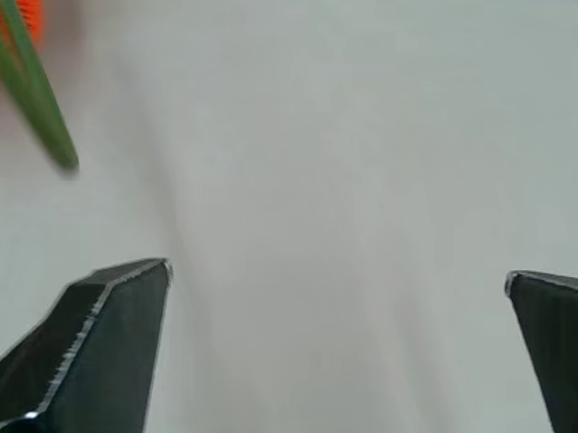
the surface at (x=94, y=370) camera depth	7 cm.
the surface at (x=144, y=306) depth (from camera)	9 cm.
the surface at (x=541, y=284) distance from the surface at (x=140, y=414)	7 cm.
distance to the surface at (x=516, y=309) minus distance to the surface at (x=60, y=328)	3 cm.
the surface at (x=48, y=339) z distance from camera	6 cm.
